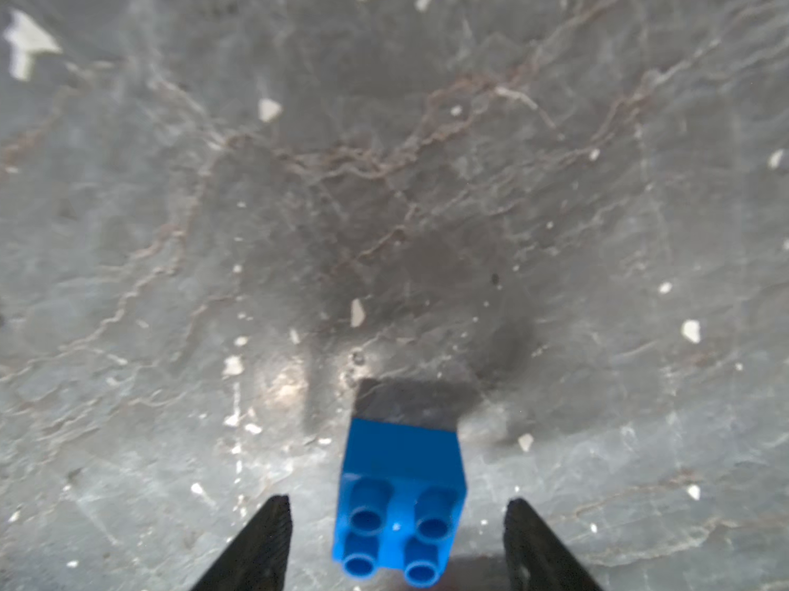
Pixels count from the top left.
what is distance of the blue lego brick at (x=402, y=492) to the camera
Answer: 86 millimeters
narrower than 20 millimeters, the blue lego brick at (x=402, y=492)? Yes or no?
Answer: No
